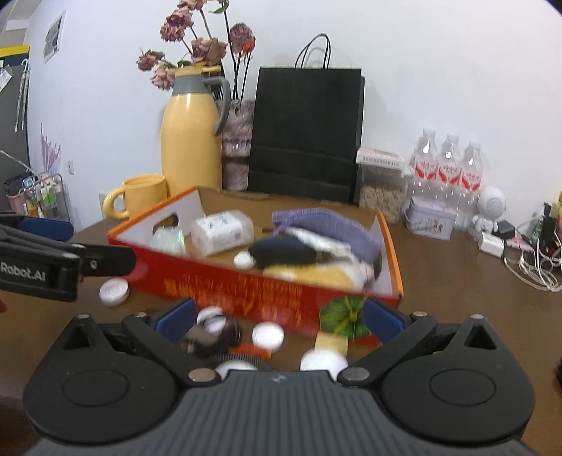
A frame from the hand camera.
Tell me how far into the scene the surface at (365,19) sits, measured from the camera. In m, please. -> ~0.469 metres
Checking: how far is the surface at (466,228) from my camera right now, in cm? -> ~54.6 centimetres
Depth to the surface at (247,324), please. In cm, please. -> ~25.8 centimetres
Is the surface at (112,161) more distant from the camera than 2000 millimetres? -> no
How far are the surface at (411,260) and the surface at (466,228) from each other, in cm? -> ~29.6 centimetres
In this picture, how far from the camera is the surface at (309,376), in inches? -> ~2.2 inches
